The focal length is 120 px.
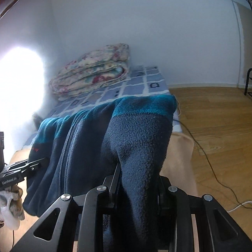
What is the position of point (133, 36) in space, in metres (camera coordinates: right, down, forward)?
(0.060, -0.956, 1.009)

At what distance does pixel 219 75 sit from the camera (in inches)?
42.53

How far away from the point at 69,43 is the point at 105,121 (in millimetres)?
1476

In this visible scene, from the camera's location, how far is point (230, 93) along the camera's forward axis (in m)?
0.967

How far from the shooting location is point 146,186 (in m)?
0.069

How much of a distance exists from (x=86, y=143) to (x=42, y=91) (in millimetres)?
1047

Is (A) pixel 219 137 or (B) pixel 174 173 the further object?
(A) pixel 219 137

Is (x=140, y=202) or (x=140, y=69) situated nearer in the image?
(x=140, y=202)

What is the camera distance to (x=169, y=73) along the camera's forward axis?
121.8 cm

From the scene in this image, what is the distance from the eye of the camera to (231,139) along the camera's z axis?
0.556 m

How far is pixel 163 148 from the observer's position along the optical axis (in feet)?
0.284

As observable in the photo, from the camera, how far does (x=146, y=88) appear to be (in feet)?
2.197

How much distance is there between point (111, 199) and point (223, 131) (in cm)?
88.2

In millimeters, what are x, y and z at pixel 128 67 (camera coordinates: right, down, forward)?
(17, -446, 838)

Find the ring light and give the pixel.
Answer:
[16,77]

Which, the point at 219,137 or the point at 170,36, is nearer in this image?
the point at 219,137

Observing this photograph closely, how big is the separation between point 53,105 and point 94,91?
45.5cm

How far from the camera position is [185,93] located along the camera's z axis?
1131mm
